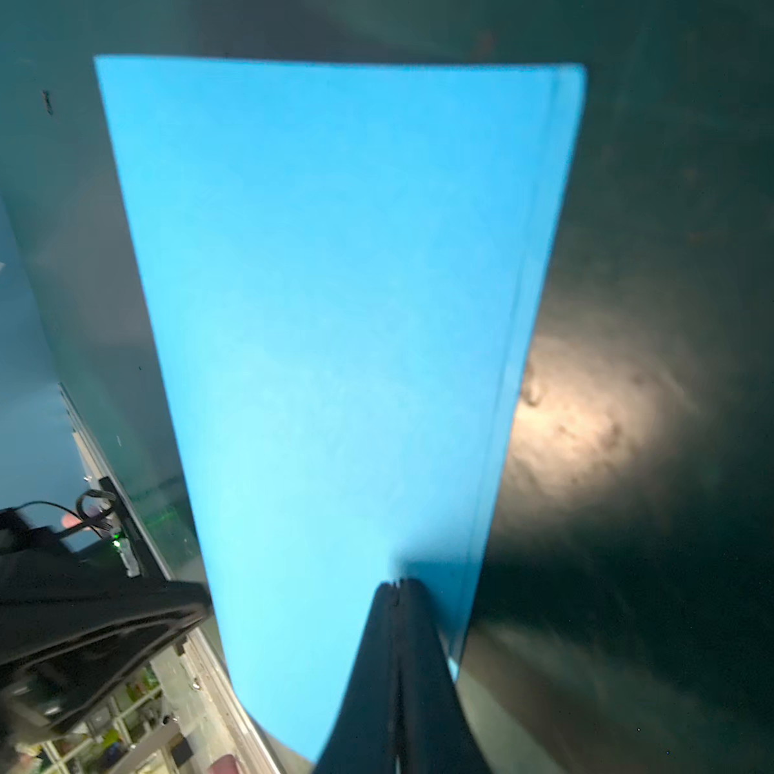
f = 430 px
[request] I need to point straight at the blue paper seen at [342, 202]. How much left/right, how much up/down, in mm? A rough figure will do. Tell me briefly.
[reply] 6 millimetres left and 78 millimetres up in the gripper's frame.
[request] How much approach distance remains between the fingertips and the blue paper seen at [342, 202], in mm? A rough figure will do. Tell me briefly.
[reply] The blue paper seen at [342, 202] is 6 millimetres ahead.
